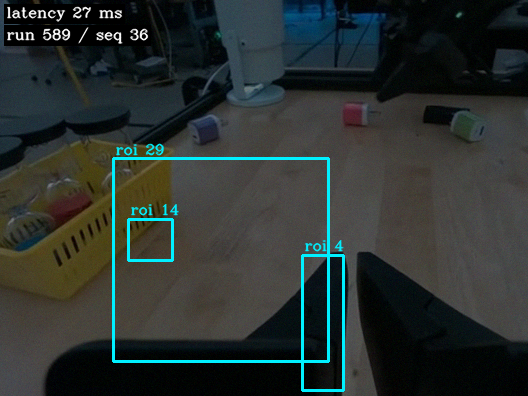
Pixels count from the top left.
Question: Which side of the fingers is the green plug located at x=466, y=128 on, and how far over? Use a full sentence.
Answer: Laterally, the green plug located at x=466, y=128 lies away from the gripper tips by 177 millimeters right.

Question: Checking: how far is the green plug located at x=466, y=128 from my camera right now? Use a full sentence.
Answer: The distance between the lens and the green plug located at x=466, y=128 is 441 millimeters.

